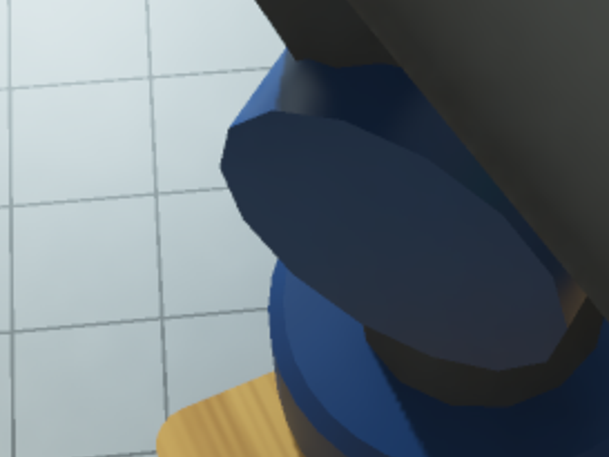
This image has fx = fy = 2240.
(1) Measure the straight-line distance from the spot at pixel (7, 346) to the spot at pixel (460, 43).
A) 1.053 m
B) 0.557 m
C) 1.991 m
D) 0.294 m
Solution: D
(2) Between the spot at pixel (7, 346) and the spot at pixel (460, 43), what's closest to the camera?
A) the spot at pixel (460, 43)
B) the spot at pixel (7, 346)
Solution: A
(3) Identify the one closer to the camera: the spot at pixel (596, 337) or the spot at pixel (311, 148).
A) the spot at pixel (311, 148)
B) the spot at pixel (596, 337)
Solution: A
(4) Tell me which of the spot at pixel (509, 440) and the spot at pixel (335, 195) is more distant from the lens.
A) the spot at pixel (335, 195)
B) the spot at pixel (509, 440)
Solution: B
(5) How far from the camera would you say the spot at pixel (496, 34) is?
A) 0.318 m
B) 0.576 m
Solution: A
